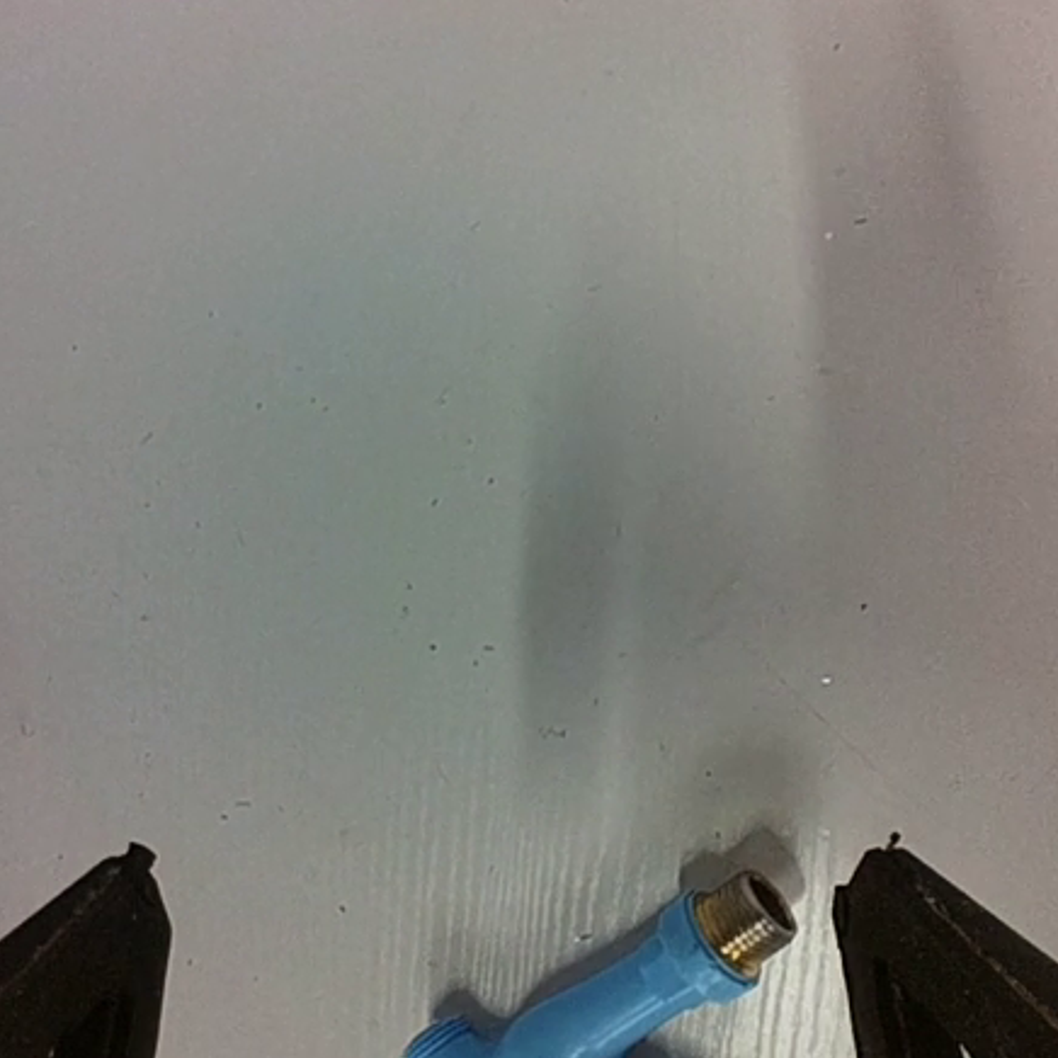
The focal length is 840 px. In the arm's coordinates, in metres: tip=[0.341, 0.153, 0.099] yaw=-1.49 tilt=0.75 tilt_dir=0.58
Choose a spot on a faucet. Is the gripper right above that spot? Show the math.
Faucet: at (709, 942)
Where the gripper would land: (690, 781)
Offset right in the picture: about 0.009 m
Offset up in the picture: about -0.034 m
Picture right, in the arm's axes = (cos(yaw), sin(yaw)) = (cos(-1.49), sin(-1.49)) = (0.081, -0.997)
Picture up, in the arm's axes = (-sin(yaw), cos(yaw)) = (0.997, 0.081)
Move = offset right * picture right + offset up * picture up = 0.009 * (0.081, -0.997) + (-0.034) * (0.997, 0.081) = (-0.033, -0.012) m
Target = tip + move = (0.341, 0.153) + (-0.033, -0.012) = (0.308, 0.141) m
Length of the move = sqrt((-0.033)^2 + (-0.012)^2) = 0.035 m
Lined up (within 0.02 m)? 0.035 >= 0.02, so no
